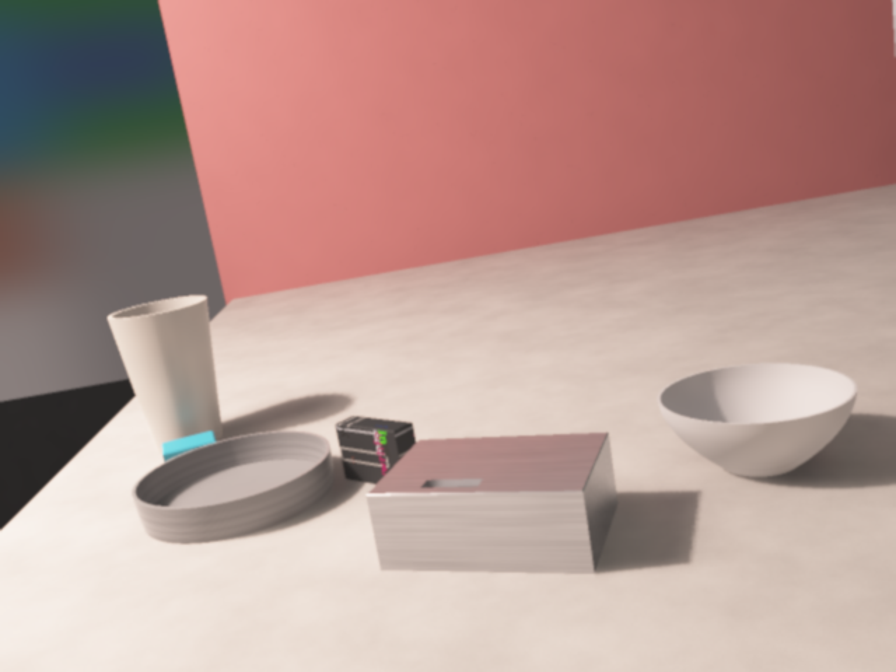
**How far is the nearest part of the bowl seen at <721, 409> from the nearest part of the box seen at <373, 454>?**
Approximately 14 cm.

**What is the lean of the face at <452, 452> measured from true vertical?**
Approximately 90°.

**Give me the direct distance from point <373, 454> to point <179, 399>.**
Approximately 19 cm.

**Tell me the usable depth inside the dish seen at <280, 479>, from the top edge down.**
Approximately 2 cm.

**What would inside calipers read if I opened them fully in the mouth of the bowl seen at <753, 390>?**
Approximately 9 cm.

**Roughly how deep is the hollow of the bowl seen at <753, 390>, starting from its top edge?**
Approximately 3 cm.

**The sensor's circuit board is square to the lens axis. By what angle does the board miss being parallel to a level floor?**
Approximately 78°.

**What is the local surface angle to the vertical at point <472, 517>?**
Approximately 0°.

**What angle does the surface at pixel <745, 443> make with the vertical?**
Approximately 26°.

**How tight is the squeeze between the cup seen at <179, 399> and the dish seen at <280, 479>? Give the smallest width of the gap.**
Approximately 7 cm.

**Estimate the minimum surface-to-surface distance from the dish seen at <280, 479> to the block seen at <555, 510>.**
Approximately 7 cm.

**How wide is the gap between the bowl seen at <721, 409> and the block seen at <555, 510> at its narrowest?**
Approximately 3 cm.

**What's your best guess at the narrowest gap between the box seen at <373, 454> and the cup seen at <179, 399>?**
Approximately 16 cm.

